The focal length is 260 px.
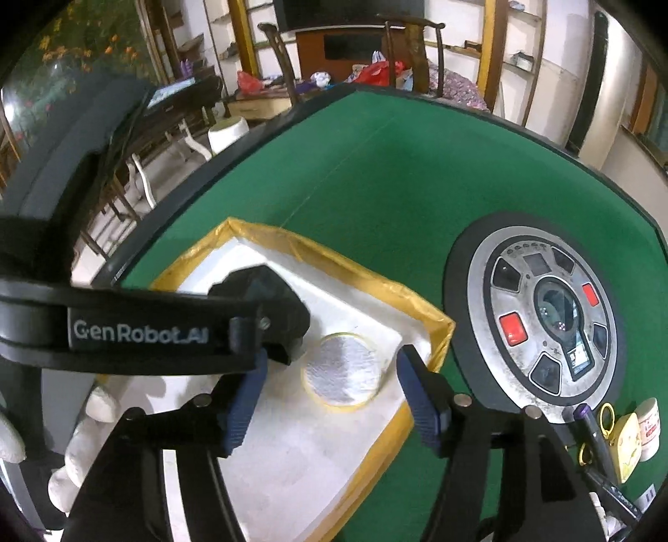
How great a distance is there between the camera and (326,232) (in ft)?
0.702

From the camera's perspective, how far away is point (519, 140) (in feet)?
1.042

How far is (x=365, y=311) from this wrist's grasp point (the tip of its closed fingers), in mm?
45

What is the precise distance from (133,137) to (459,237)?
157.6 centimetres

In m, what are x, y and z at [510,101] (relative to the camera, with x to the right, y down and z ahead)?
(1.309, -1.319, 1.176)

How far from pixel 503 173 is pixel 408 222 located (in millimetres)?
181

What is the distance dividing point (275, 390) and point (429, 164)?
282 millimetres

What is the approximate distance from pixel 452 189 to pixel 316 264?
0.178 meters

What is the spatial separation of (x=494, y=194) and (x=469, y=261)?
11.6cm

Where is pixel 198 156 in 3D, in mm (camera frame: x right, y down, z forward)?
(-1167, -1084, 1817)

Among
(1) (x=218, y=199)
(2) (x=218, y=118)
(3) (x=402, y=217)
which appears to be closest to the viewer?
(3) (x=402, y=217)

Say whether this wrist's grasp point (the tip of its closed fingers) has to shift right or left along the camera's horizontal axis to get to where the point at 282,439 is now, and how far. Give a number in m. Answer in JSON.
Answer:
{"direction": "left", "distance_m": 0.030}

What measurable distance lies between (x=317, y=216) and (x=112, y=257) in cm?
25.0

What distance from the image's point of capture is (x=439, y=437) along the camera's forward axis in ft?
0.210

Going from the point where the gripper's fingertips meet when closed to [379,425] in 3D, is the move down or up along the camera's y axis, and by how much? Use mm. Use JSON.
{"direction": "down", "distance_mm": 46}

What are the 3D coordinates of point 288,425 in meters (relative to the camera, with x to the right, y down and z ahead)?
(-0.026, 0.084, 0.132)

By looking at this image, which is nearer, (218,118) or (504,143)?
(504,143)

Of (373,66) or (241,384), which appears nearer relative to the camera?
(241,384)

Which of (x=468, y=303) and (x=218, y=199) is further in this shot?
(x=218, y=199)

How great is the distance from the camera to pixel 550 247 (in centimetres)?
18.7

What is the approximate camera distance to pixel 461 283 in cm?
17.7

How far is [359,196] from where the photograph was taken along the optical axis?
236mm

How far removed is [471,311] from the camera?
0.538ft

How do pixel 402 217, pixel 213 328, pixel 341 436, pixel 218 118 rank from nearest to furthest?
1. pixel 213 328
2. pixel 341 436
3. pixel 402 217
4. pixel 218 118

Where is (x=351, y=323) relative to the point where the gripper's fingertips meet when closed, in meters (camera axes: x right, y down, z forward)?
(0.011, -0.009, 0.036)

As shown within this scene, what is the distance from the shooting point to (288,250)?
0.567 ft

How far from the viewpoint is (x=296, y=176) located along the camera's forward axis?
265 millimetres
